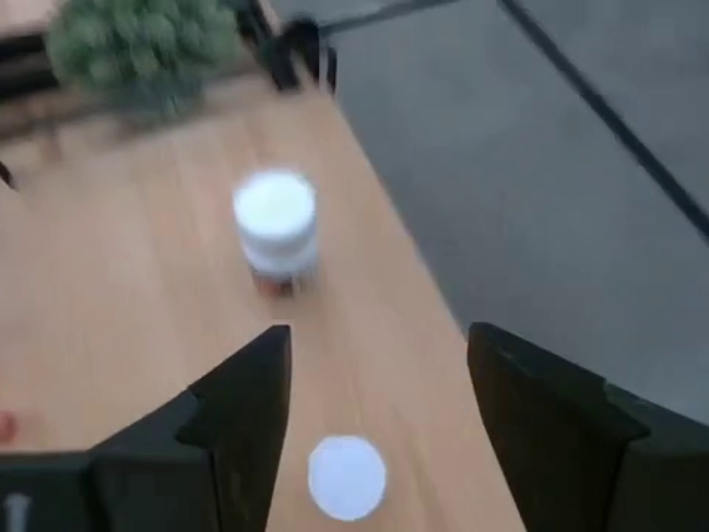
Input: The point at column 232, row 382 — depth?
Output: 7.5 cm.
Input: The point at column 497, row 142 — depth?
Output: 137.6 cm.
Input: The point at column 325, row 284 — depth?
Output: 25.3 cm.
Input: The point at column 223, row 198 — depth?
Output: 27.2 cm.
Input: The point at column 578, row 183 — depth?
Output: 132.8 cm.
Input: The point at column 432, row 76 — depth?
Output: 147.8 cm.
